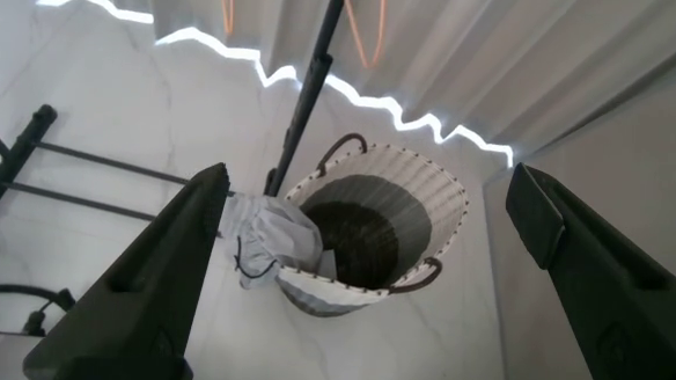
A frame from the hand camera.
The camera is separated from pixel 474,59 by 1.28 metres.
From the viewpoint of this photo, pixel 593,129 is 1.22 metres away.
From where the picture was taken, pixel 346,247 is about 1.25 metres away.
